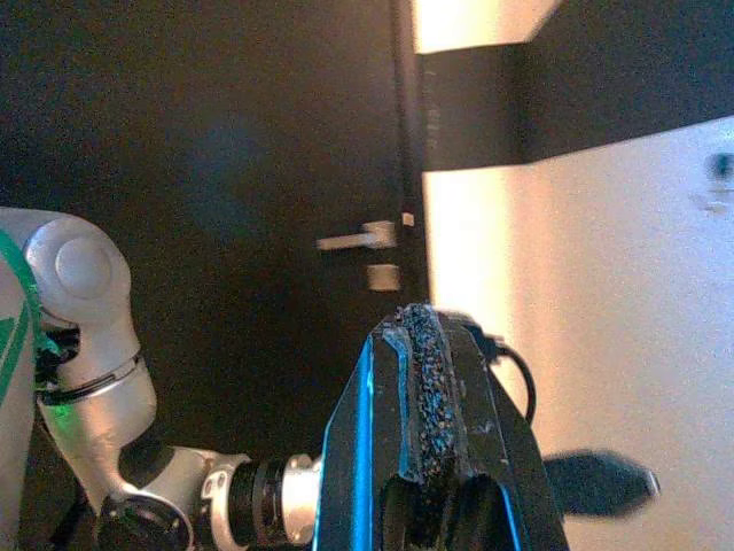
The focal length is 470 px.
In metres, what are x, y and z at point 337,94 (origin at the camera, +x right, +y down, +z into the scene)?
(-0.060, -0.353, 0.933)

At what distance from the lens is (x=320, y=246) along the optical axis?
3.180 feet

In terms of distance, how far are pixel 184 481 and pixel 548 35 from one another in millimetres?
917

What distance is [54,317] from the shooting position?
287mm

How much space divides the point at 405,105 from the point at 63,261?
767 millimetres

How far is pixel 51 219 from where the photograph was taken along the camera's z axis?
299 mm

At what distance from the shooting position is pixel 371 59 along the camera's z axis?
0.925m

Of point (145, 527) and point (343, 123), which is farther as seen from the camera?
point (343, 123)

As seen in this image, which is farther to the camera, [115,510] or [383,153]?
[383,153]

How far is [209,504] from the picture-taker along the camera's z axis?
1.064 ft

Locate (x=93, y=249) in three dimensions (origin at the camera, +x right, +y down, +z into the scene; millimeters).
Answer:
(-185, -14, 312)

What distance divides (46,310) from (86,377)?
0.055 metres

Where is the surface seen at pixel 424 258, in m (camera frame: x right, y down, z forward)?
(0.119, -0.023, 0.965)

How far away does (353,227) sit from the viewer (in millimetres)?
965

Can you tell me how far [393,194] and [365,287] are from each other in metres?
0.202

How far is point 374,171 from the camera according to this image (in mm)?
950

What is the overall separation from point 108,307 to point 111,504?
0.137m

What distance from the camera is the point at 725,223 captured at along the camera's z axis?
493 mm

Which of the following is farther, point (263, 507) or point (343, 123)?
point (343, 123)

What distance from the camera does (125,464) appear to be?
1.075 ft
